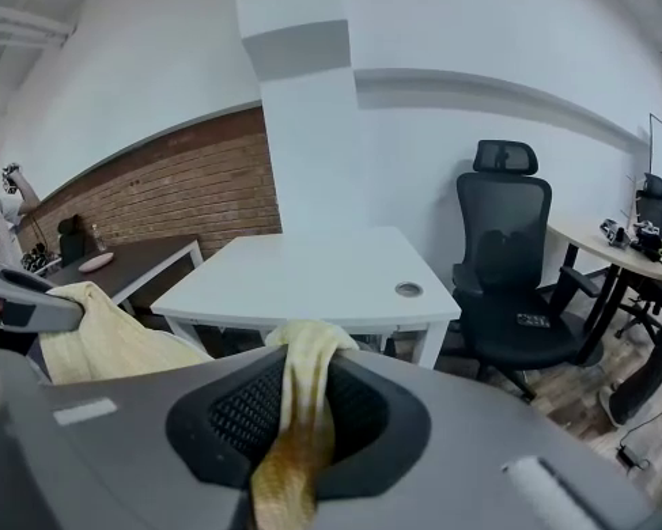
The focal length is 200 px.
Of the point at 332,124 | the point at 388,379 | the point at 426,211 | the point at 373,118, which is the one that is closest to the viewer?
the point at 388,379

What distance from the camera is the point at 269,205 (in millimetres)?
1105

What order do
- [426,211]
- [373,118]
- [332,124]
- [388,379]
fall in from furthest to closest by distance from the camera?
[426,211]
[373,118]
[332,124]
[388,379]

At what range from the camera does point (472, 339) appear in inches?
27.83

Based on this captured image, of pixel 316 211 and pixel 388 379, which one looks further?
pixel 316 211

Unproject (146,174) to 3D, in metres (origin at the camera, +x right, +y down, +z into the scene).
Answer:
(-1.219, -0.583, 0.966)

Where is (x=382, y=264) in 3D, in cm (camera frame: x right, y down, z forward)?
(15.9, -0.1, 63.0)

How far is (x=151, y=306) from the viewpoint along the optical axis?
0.47 metres

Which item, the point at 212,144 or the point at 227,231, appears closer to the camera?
the point at 212,144

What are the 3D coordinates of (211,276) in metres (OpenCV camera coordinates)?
(-0.404, 0.045, 0.630)

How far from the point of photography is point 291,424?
0.320 feet

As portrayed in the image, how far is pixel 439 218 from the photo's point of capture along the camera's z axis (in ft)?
3.71

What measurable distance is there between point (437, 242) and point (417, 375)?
1.29 metres

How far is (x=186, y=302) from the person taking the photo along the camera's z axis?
0.50m

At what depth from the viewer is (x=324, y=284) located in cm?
55.5

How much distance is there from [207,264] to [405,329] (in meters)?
0.72

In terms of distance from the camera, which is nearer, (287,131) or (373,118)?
(287,131)

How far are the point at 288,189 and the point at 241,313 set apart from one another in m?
0.62

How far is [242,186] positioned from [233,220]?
0.728 ft

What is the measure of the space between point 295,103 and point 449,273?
1.33 meters

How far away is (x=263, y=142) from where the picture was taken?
93.9cm

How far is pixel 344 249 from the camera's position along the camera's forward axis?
751 mm

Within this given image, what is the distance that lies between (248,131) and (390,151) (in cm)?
77.1
